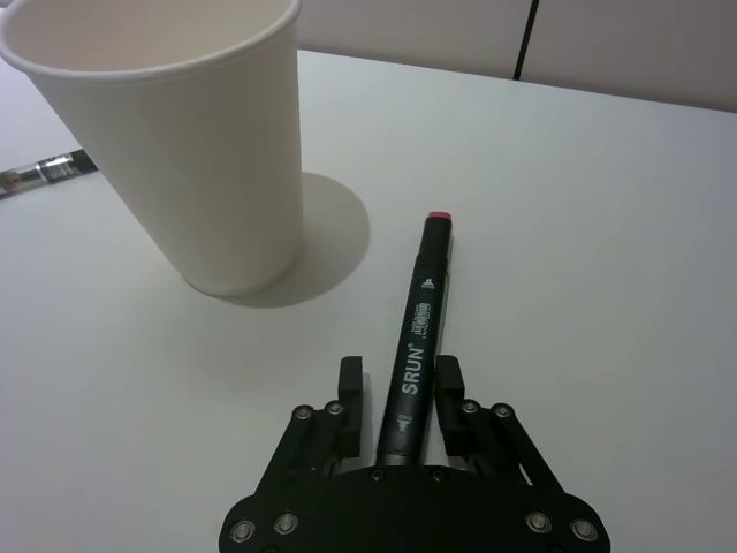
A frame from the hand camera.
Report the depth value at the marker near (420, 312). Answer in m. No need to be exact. Around 0.19 m.
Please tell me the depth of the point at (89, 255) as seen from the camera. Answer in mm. Around 225 mm.
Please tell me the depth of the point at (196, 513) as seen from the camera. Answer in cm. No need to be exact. Around 15 cm.
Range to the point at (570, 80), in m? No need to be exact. Around 0.32 m.
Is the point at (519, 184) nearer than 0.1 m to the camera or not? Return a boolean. False
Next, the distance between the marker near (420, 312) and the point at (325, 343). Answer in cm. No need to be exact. Around 4 cm.
